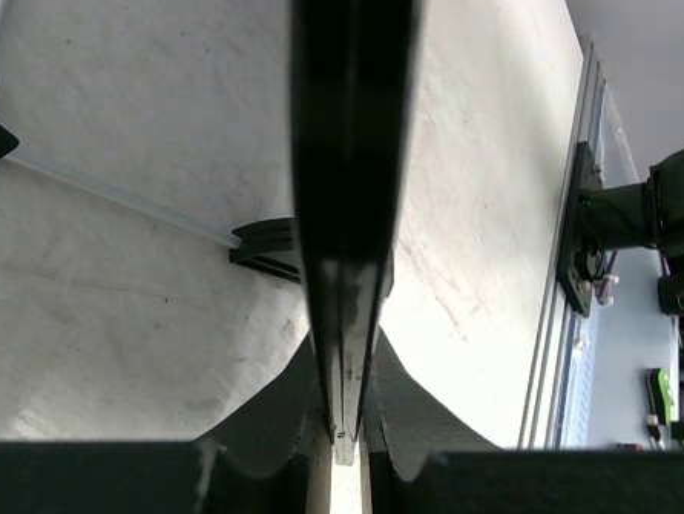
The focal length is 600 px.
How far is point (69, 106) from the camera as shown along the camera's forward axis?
0.179 metres

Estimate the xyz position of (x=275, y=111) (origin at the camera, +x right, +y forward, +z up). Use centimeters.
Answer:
(-2.8, 25.3, 6.1)

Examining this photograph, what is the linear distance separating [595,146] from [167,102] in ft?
1.959

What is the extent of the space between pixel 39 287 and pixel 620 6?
0.772 m

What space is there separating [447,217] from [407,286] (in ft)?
0.225

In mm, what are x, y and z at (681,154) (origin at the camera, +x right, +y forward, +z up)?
(304, 531, 92)

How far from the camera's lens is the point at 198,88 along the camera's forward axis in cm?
22.1

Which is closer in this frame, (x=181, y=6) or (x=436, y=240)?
(x=181, y=6)

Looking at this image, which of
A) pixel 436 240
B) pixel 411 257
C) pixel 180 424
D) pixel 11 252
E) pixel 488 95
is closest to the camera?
pixel 11 252

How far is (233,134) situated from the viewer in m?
0.232

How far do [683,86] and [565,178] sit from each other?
328 mm

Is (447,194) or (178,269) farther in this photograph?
(447,194)

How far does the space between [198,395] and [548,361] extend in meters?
0.360

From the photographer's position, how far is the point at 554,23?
0.624 m

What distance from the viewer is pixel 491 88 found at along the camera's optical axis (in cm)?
45.5

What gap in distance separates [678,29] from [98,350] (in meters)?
0.792

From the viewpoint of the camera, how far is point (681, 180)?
522 mm

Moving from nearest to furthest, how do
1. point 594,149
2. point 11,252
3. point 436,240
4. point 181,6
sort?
1. point 11,252
2. point 181,6
3. point 436,240
4. point 594,149

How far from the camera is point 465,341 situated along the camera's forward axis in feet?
1.226

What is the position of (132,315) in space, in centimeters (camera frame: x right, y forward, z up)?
(-6.5, 18.8, -1.8)

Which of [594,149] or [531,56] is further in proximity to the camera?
[594,149]

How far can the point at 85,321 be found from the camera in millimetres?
175

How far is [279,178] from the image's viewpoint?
25.1cm
